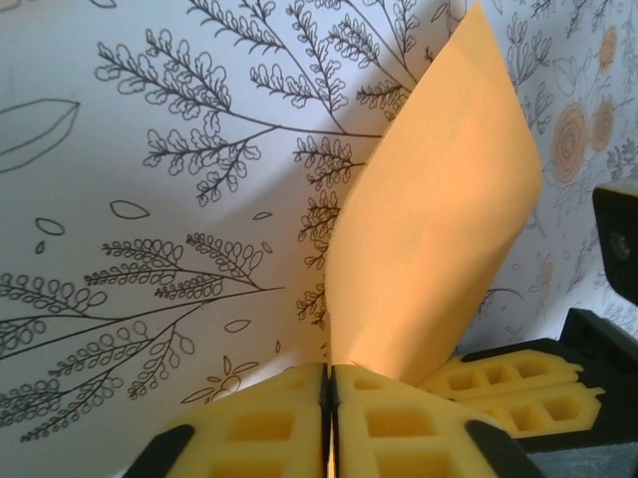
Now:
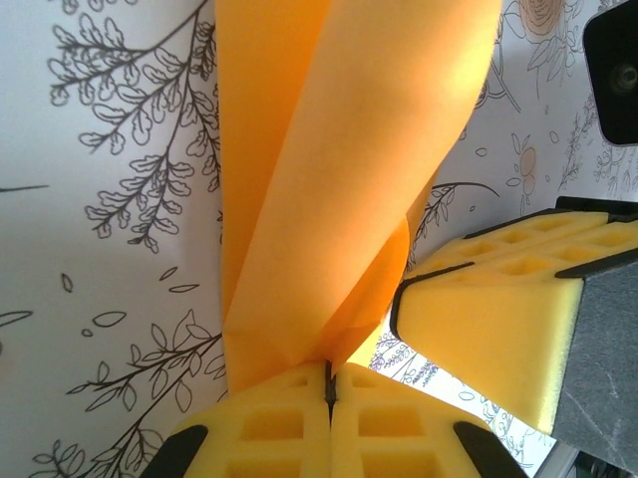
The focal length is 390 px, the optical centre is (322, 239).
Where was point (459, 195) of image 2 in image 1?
[496, 298]
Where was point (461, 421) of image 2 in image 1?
on the gripper
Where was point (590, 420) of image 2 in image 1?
out of view
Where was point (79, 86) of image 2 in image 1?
[311, 229]
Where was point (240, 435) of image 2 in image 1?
on the gripper
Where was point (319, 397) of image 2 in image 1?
on the gripper
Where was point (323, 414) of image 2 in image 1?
on the gripper
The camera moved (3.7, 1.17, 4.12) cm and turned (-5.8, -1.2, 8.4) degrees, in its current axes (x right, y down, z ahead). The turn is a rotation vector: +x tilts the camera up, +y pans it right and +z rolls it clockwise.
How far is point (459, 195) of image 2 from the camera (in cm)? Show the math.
In image 1: (496, 298)
Lens distortion: small
Without the rotation = (496, 298) rotated by (5.8, 1.2, -8.4) degrees = (509, 232)
Shift in x = 509 - 459 = 50 px
Pixels from centre = 509 - 322 = 187 px
Depth = (focal length · move right - pixels from centre · move ahead) / shift = (390 · 3.7 - 187 · 4.12) / 50 = (1443 - 770.44) / 50 = 672.56 / 50 = 13.5 cm
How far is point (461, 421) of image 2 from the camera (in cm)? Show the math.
In image 1: it moves with the camera, so can't triangulate
Estimated depth ≈ 6.2 cm
